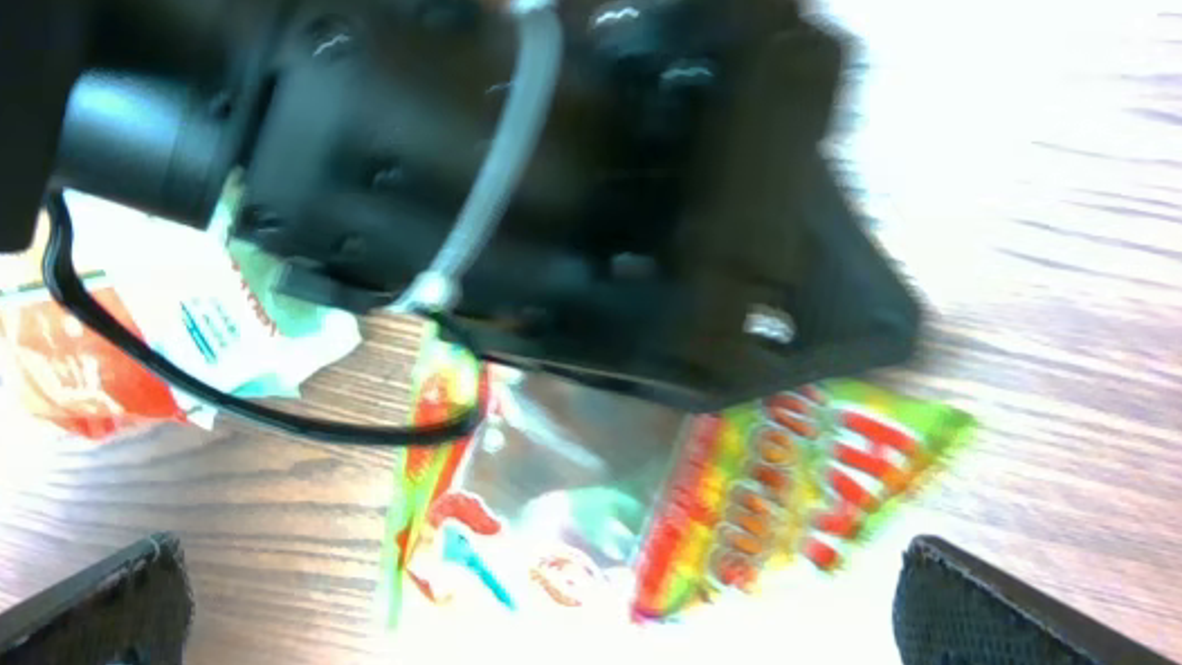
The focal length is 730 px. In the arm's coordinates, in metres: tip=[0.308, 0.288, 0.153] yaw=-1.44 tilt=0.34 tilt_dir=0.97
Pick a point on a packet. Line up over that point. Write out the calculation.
Packet: pixel (614, 511)
Where the gripper would land: (664, 318)
Gap right in the image: about -0.015 m
Gap up in the image: about -0.073 m
Image right, in the arm's axes = (cos(yaw), sin(yaw)) = (cos(-1.44), sin(-1.44)) = (0.130, -0.991)
Image up, in the arm's axes = (-sin(yaw), cos(yaw)) = (0.991, 0.130)
Move = gap right * image right + gap up * image up = -0.015 * (0.130, -0.991) + (-0.073) * (0.991, 0.130) = (-0.074, 0.005) m
New position = tip + move = (0.308, 0.288) + (-0.074, 0.005) = (0.234, 0.293) m
Length of the move = sqrt((-0.074)^2 + 0.005^2) = 0.074 m
Lined up before the move (within 0.02 m)? 0.074 >= 0.02, so no
